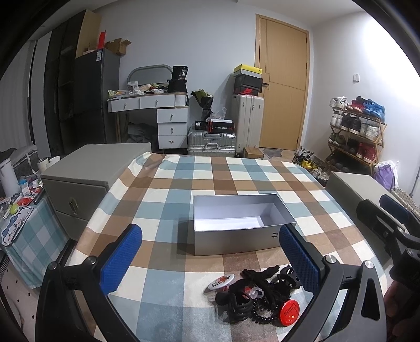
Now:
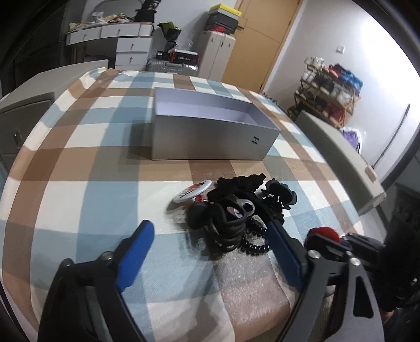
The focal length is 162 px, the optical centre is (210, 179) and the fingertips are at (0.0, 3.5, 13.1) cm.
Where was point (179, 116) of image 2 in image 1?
[212, 230]
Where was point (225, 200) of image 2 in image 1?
[238, 292]
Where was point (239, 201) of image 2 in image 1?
[249, 291]
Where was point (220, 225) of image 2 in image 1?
[234, 307]
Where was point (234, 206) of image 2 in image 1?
[244, 296]
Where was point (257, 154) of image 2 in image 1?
[278, 243]
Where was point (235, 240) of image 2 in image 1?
[246, 314]
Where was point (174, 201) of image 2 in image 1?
[208, 288]
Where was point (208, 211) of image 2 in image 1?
[228, 297]
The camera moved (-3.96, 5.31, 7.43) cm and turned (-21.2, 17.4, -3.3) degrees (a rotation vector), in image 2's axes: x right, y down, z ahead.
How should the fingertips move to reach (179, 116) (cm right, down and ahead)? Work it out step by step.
In image 1: (212, 230)
Lens distortion: too large to triangulate
Estimated depth ≈ 16.0 cm
Right of the camera ≈ -3.3 cm
Down from the camera ≈ -6.7 cm
From the fingertips = (right, down, depth) − fingertips = (-3.3, -6.7, 16.0) − (0.0, 3.5, 13.1) = (-3.3, -10.2, 2.9) cm
Between the fingers? no
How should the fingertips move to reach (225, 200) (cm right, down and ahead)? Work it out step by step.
In image 1: (238, 292)
Lens distortion: too large to triangulate
Estimated depth ≈ 13.4 cm
Right of the camera = (x − centre x) × depth ÷ focal length = (225 − 210) × 13.4 ÷ 162 = 1.2 cm
Down from the camera = (y − centre y) × depth ÷ focal length = (200 − 179) × 13.4 ÷ 162 = 1.7 cm
From the fingertips = (right, down, depth) − fingertips = (1.2, 1.7, 13.4) − (0.0, 3.5, 13.1) = (1.2, -1.8, 0.3) cm
Between the fingers? maybe
